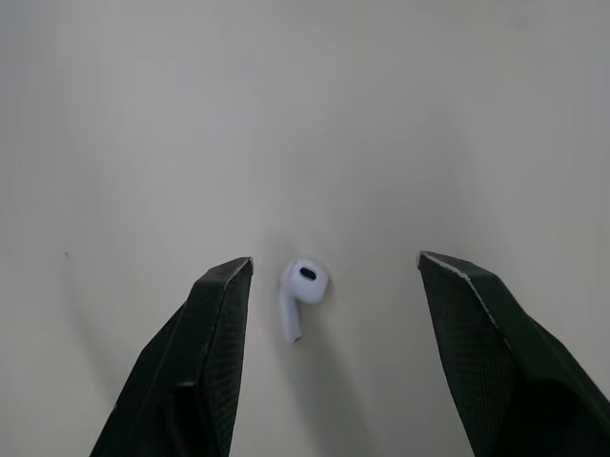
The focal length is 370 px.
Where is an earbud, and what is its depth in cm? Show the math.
Pixel: (303, 281)
Endpoints: (282, 322), (315, 263)
Apparent size = sqrt((315 - 282)**2 + (322 - 263)**2) = 68 px
Physical size ~ 2.5 cm
Distance = focal length * physical size / apparent size = 370 * 2.5 / 68 = 13.6 cm
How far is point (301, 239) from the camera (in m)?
0.137
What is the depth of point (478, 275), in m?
0.076
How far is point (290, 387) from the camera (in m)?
0.137
